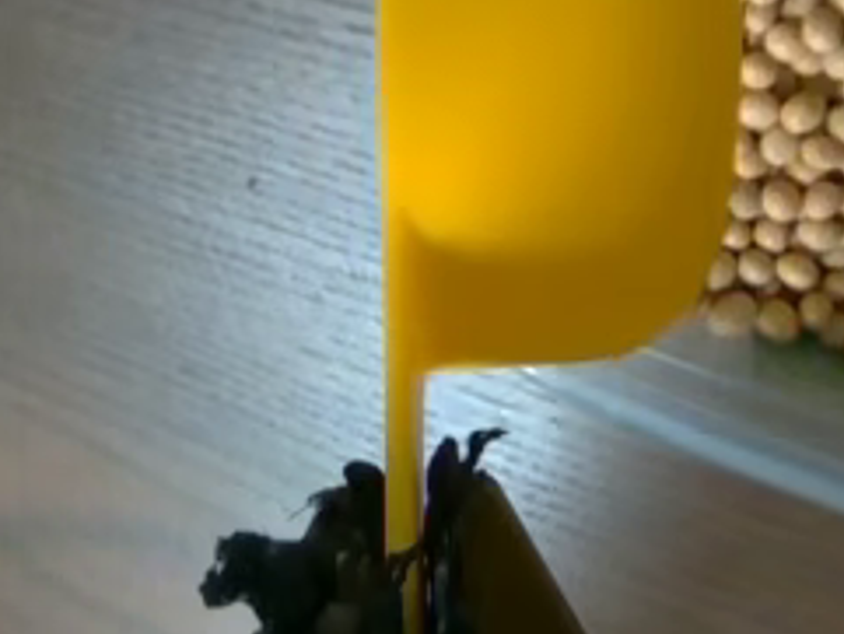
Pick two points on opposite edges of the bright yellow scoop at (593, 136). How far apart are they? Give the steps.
Physical span ≈ 3.1 cm
Endpoints: (383, 136), (733, 136)
Span in the image = 733 - 383 = 350 px
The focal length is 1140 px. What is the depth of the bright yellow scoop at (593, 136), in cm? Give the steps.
Distance = focal length * physical span / span in the image = 1140 * 3.1 / 350 = 10.1 cm
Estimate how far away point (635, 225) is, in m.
0.097
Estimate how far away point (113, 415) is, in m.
0.328
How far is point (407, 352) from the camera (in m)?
0.095
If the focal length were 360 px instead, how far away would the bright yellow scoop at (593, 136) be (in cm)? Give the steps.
Distance = focal length * physical span / span in the image = 360 * 3.1 / 350 = 3.2 cm
